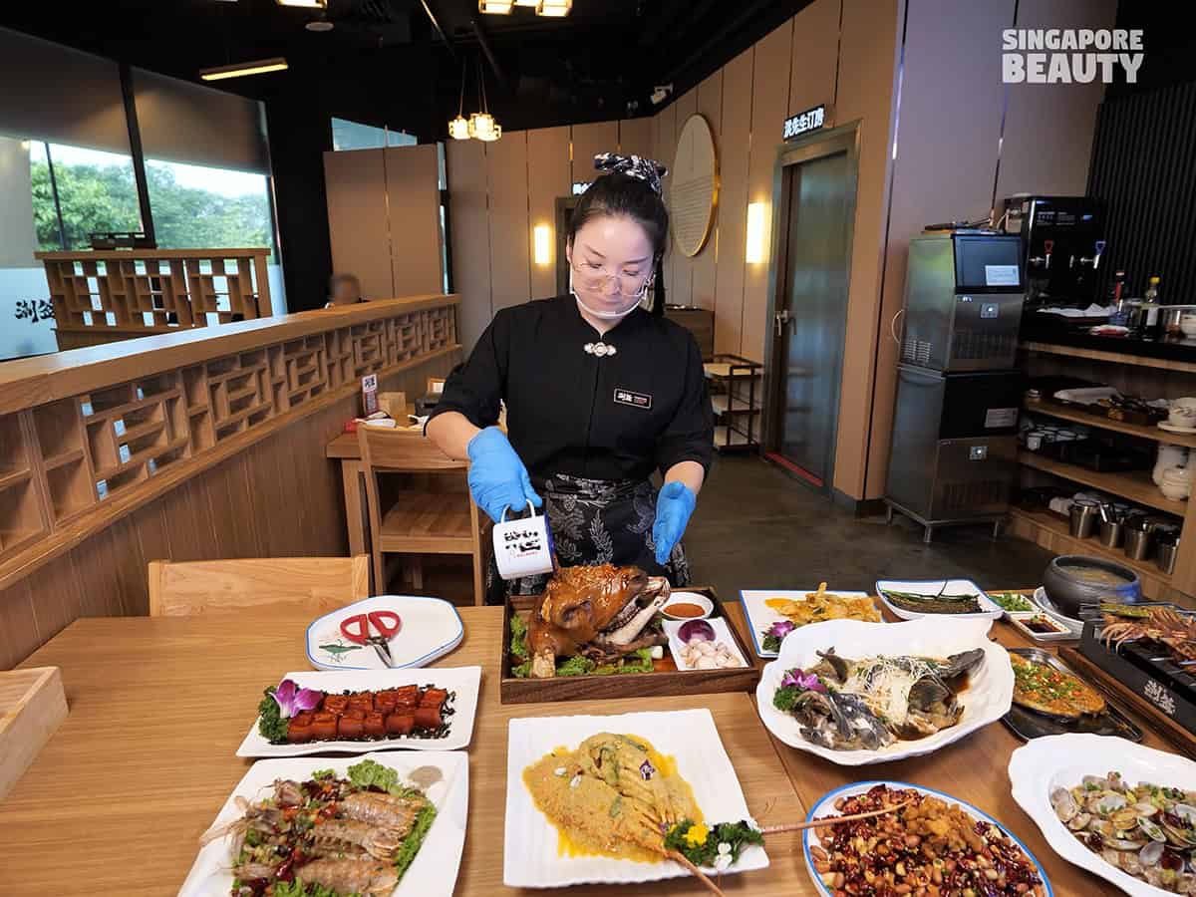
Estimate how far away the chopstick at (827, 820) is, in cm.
85.3
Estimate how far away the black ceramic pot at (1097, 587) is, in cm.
138.2
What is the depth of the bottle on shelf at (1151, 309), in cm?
350.2
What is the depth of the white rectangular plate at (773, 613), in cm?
143.8
